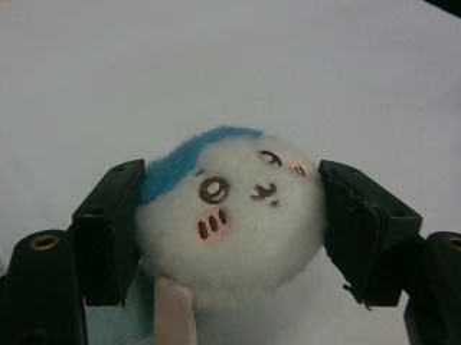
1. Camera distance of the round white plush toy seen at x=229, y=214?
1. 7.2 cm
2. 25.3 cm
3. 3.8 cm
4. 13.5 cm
1. 7.2 cm
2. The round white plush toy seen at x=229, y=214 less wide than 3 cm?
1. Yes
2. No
2. No
